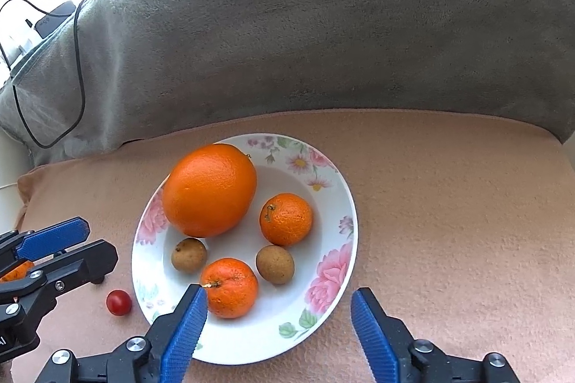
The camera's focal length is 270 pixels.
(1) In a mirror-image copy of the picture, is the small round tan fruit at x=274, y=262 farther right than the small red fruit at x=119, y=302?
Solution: No
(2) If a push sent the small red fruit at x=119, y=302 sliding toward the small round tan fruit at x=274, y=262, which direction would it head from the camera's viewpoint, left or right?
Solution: Right
